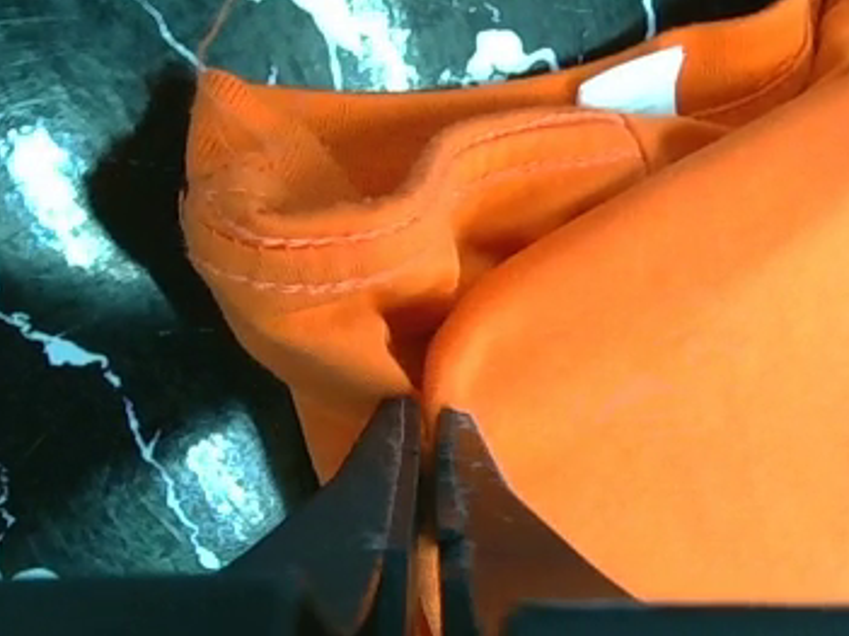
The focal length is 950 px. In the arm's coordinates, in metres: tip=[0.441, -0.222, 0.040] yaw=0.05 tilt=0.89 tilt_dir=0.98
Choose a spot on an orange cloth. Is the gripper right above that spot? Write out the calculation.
Orange cloth: pixel (748, 332)
Spot straight below the gripper: (344, 398)
Offset right in the image ≈ 0.068 m
Offset up in the image ≈ 0.012 m
Image right, in the arm's axes = (cos(yaw), sin(yaw)) = (cos(0.05), sin(0.05)) = (0.999, 0.050)
Image up, in the arm's axes = (-sin(yaw), cos(yaw)) = (-0.050, 0.999)
Move = offset right · image right + offset up · image up = 0.068 · (0.999, 0.050) + 0.012 · (-0.050, 0.999) = (0.067, 0.015) m
Target = tip + move = (0.441, -0.222) + (0.067, 0.015) = (0.508, -0.207) m
Length of the move = √(0.067² + 0.015²) = 0.069 m
Lined up (within 0.02 m)? 0.069 ≥ 0.02, so no
